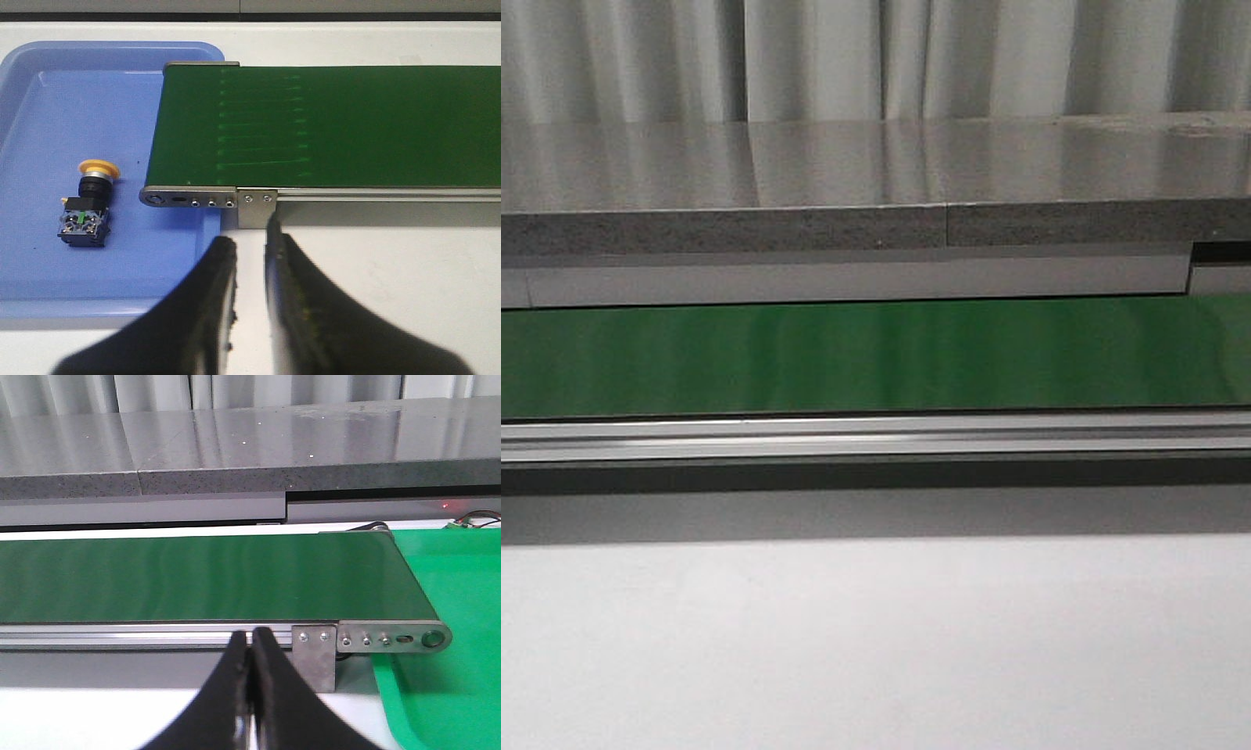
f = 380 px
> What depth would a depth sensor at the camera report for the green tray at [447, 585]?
438 mm
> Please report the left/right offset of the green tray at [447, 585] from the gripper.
right: 219 mm
